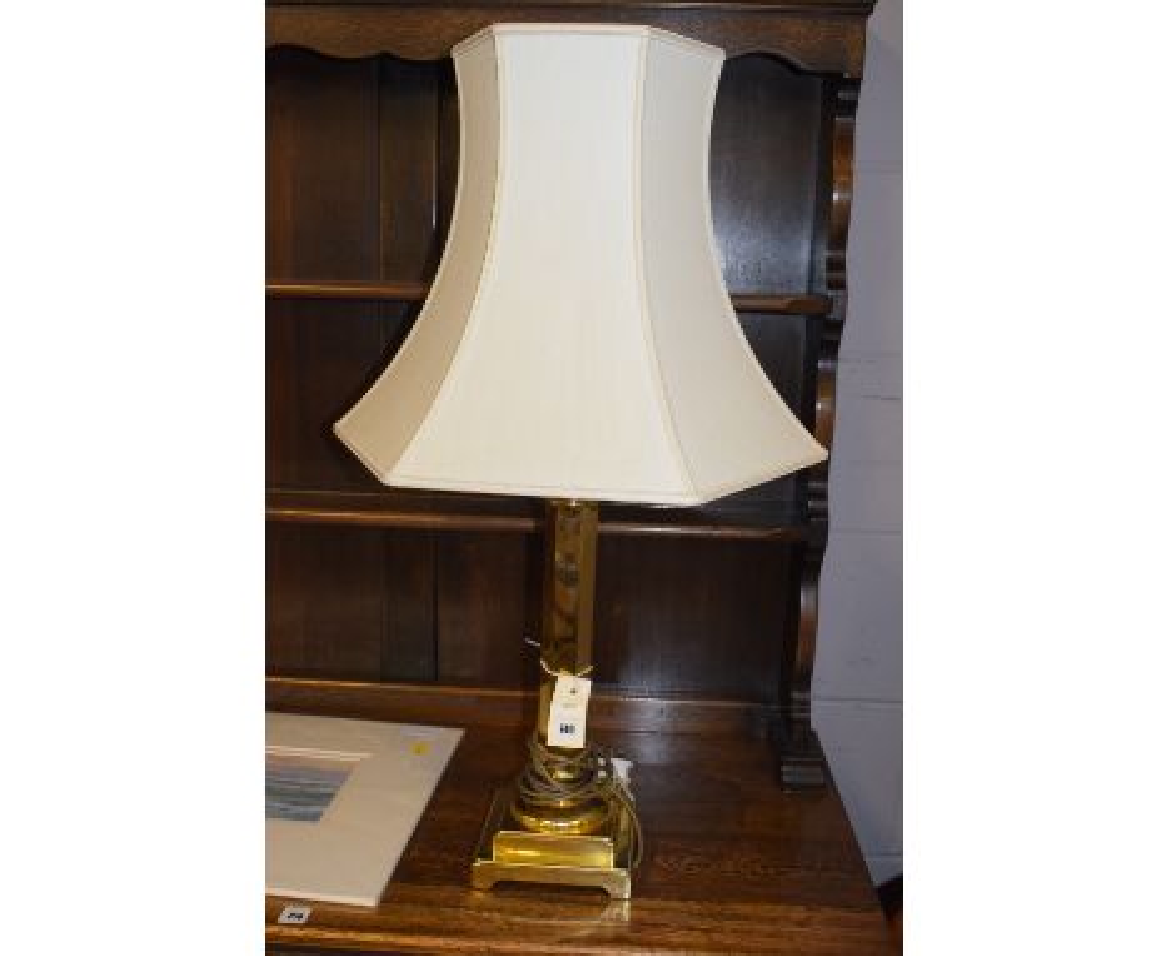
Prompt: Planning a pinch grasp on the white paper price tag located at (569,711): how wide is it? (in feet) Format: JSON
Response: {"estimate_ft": 0.1}

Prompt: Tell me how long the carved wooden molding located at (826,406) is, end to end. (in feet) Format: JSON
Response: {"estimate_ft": 2.5}

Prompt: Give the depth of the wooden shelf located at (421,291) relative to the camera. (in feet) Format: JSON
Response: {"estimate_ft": 5.9}

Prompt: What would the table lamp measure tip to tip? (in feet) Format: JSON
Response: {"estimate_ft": 2.4}

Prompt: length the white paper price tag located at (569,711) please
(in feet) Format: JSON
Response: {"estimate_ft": 0.2}

